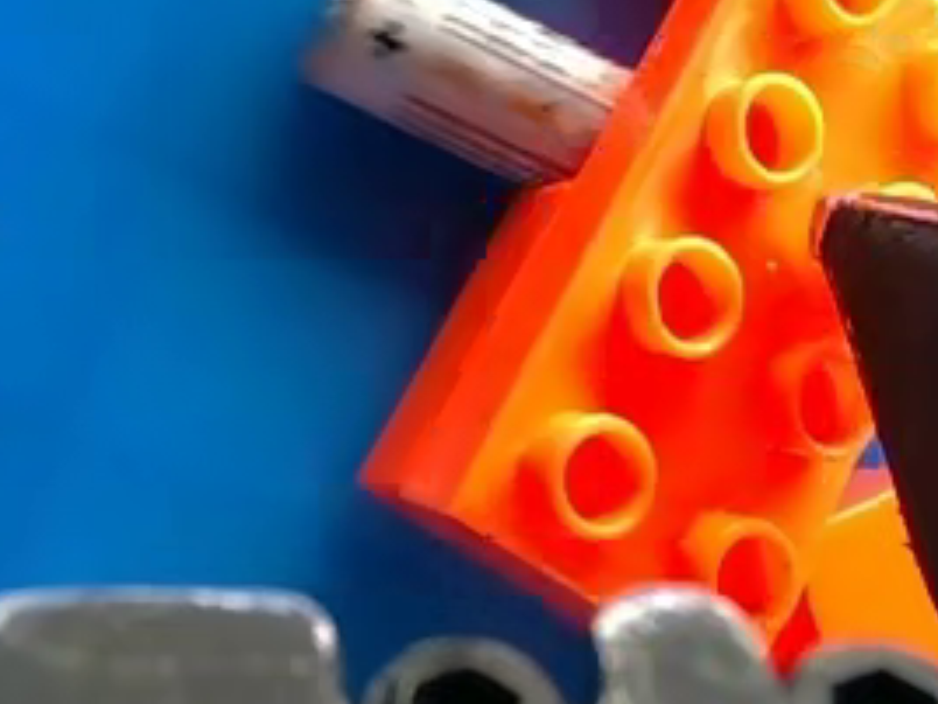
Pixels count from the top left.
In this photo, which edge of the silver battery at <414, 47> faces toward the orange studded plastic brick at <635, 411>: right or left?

right

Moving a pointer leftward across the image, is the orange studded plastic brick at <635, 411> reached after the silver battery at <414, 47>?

no

